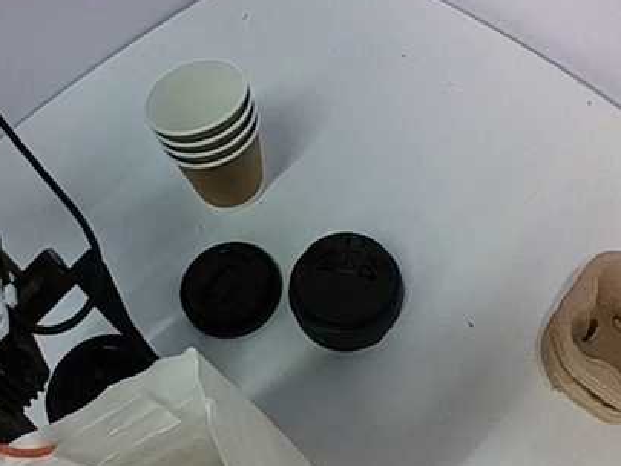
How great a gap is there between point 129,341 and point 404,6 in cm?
54.3

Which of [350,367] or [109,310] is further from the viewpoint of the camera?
[350,367]

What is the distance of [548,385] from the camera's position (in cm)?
38.7

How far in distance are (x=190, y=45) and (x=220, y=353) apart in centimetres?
41.3

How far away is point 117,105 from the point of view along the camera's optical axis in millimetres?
602

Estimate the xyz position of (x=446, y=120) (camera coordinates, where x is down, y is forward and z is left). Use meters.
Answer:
(-0.117, 0.533, -0.144)

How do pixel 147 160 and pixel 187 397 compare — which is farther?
pixel 147 160

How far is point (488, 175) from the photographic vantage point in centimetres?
49.4

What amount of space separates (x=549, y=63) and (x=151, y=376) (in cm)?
58.6

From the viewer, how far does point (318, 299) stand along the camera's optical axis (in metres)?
0.40

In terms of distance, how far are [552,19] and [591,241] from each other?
273 millimetres

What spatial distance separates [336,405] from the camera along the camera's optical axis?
0.40 metres

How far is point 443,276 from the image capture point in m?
0.45

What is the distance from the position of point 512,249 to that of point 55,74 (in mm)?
579

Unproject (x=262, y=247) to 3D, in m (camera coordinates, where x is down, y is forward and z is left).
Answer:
(0.013, 0.477, 0.043)

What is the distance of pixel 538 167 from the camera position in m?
0.49

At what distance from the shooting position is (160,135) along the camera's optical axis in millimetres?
397

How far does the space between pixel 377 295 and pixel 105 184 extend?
322 mm

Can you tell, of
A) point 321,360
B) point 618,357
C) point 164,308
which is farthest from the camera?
point 164,308

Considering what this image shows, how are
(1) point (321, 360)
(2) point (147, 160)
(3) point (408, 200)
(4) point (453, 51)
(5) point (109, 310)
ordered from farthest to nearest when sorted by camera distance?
(4) point (453, 51) > (2) point (147, 160) > (3) point (408, 200) > (1) point (321, 360) > (5) point (109, 310)

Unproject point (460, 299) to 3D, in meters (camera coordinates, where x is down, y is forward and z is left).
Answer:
(0.055, 0.433, -0.128)

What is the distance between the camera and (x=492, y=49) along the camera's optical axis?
1.912 feet
